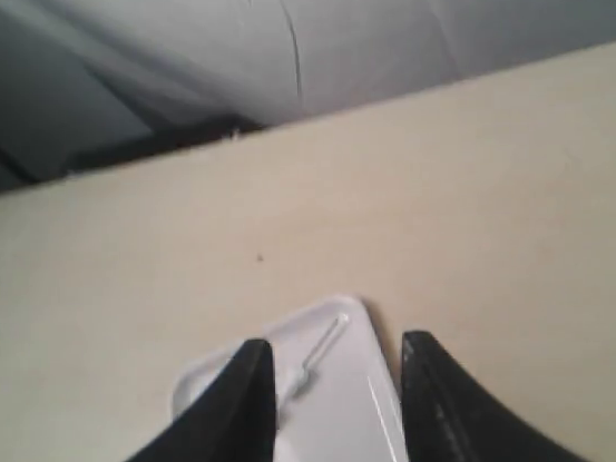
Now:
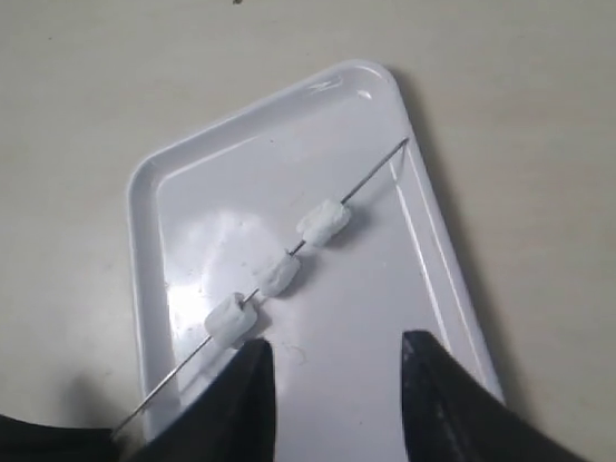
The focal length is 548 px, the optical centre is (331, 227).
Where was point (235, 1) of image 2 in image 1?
[258, 259]
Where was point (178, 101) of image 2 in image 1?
[213, 324]
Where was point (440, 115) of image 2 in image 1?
[396, 330]
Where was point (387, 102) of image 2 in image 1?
[359, 322]
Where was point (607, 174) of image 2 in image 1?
[505, 370]
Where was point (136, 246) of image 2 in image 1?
hidden
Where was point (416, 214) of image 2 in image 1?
[380, 402]
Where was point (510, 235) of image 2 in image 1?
hidden
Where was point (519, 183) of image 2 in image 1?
hidden
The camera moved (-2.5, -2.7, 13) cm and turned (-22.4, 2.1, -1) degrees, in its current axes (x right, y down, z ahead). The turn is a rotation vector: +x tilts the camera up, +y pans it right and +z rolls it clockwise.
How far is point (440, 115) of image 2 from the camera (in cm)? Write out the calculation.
In image 1: (396, 330)
Lens distortion: small
Without the rotation = (396, 330) rotated by (22.4, -2.1, 1) degrees = (376, 114)
Disparity in x = 376 − 440 = -64 px
Pixels from centre = 376 − 331 = 45 px
Depth = (focal length × move right − pixels from centre × move ahead) ÷ disparity = (548 × (-2.5) − 45 × 13) ÷ (-64) = (-1370 − 585) ÷ (-64) = -1955 ÷ (-64) = 30.5 cm
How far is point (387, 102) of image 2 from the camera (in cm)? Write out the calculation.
In image 1: (359, 322)
Lens distortion: small
Without the rotation = (359, 322) rotated by (22.4, -2.1, 1) degrees = (339, 105)
Disparity in x = 339 − 387 = -48 px
Pixels from centre = 339 − 331 = 8 px
Depth = (focal length × move right − pixels from centre × move ahead) ÷ disparity = (548 × (-2.5) − 8 × 13) ÷ (-48) = (-1370 − 104) ÷ (-48) = -1474 ÷ (-48) = 30.7 cm
